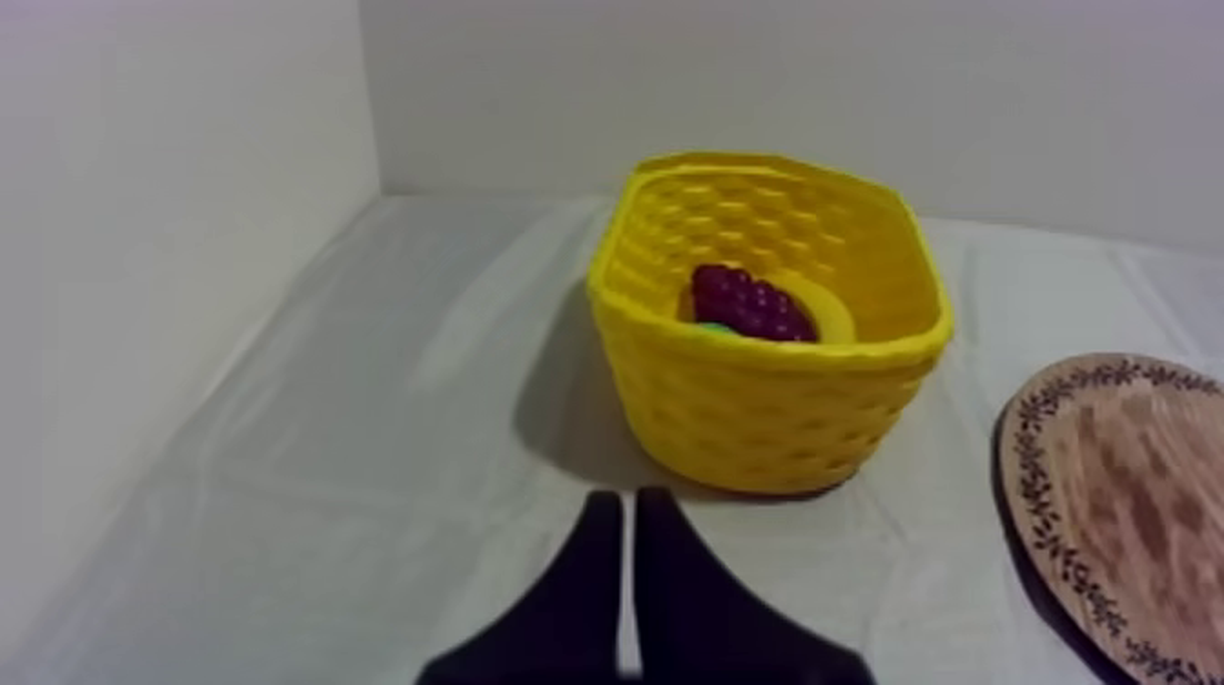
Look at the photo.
(1) check: width of the yellow basket near (762, 414) < 12 cm?
[a] No [b] Yes
Solution: [a] No
